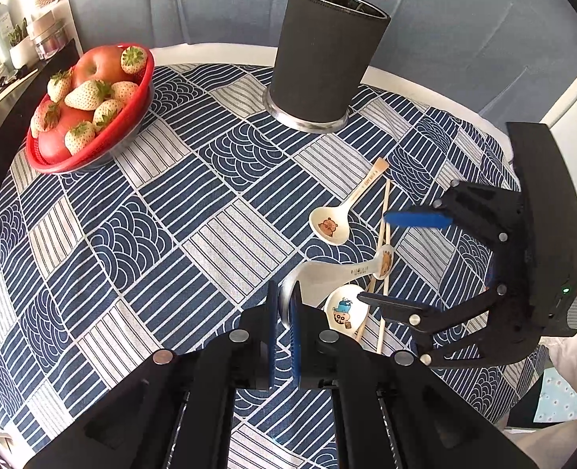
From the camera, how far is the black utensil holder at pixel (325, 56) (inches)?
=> The camera sees the black utensil holder at pixel (325, 56) at a depth of 7.4 inches.
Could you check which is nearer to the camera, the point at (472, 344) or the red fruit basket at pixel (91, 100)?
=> Comparing how far the point at (472, 344) and the red fruit basket at pixel (91, 100) are from the camera, the nearer is the point at (472, 344).
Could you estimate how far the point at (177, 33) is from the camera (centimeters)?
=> The distance from the camera to the point at (177, 33) is 28.3 centimeters.
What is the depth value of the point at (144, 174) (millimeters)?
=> The z-distance from the camera to the point at (144, 174) is 214 millimeters.
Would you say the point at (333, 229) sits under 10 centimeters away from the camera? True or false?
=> false
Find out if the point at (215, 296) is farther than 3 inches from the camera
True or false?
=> true
